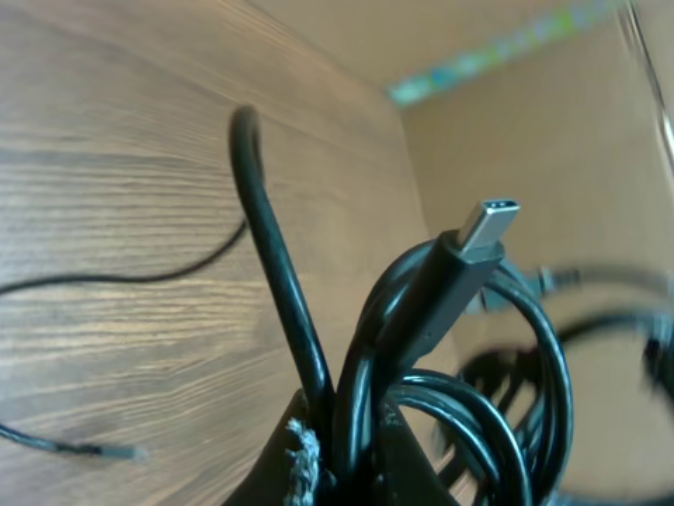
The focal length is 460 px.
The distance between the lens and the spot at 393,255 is 78.1 centimeters.
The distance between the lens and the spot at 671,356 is 14.3 centimeters.
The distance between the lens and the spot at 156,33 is 46.4 centimeters.
